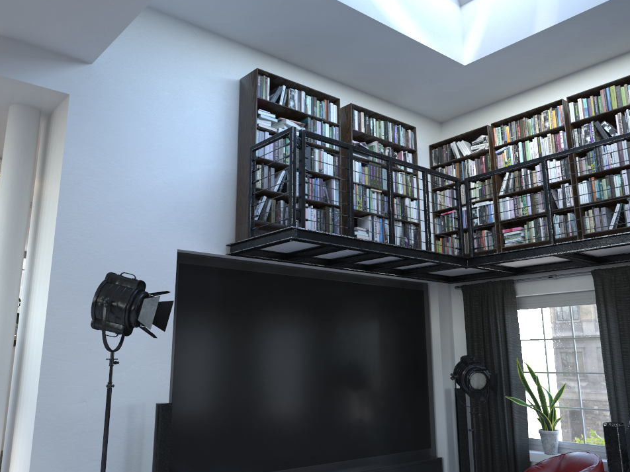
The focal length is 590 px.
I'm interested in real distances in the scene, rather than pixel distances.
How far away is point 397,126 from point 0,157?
4.20m

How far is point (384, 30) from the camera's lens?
543 cm

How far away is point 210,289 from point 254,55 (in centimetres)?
236

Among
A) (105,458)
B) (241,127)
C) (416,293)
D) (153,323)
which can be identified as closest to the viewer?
(105,458)

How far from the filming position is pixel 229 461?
197 inches

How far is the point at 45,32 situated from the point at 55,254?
5.26 ft

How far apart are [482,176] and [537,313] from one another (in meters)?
1.70

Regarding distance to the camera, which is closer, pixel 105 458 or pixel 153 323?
pixel 105 458

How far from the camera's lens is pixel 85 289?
4342mm

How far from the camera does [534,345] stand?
6.39 metres

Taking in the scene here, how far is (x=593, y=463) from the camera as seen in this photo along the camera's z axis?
5.15 metres

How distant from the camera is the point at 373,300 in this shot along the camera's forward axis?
643 centimetres

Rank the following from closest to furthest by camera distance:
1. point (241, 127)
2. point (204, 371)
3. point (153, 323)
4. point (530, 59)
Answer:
1. point (153, 323)
2. point (204, 371)
3. point (241, 127)
4. point (530, 59)

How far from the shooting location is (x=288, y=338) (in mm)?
5609

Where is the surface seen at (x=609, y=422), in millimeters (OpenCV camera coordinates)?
(796, 504, 1602)

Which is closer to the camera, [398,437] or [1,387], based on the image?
[1,387]

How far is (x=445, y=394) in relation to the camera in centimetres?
676

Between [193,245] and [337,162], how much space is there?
1.74 metres

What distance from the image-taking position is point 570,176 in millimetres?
5840

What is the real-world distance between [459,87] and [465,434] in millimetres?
3869

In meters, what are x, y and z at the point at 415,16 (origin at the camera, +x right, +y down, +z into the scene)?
(0.98, -2.15, 5.66)

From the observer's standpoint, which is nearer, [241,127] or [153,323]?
[153,323]

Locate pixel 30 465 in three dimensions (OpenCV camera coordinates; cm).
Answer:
(-188, 152, 394)
